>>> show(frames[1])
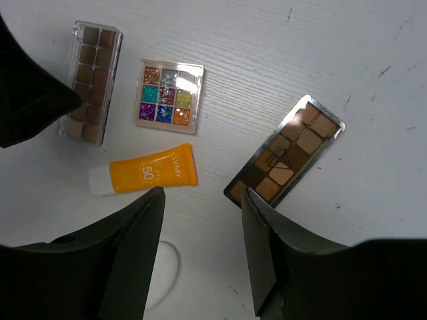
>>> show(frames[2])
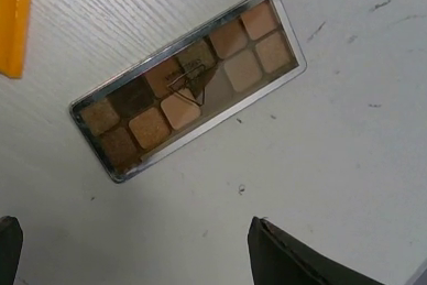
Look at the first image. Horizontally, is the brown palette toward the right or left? right
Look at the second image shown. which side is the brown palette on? left
